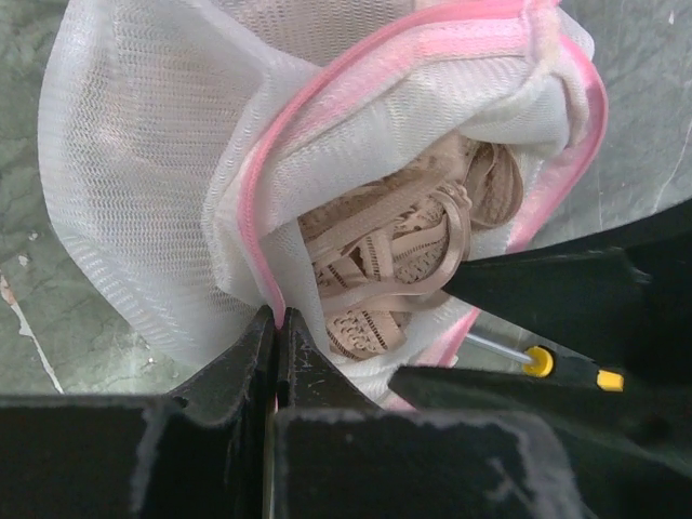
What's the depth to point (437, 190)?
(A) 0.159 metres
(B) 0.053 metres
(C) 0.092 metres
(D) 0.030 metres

(A) 0.159 metres

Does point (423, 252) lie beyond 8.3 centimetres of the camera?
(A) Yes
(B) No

(A) Yes

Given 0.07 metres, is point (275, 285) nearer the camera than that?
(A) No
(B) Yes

(A) No

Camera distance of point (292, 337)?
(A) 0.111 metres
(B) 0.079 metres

(A) 0.111 metres

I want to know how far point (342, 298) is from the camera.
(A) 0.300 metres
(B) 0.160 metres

(B) 0.160 metres

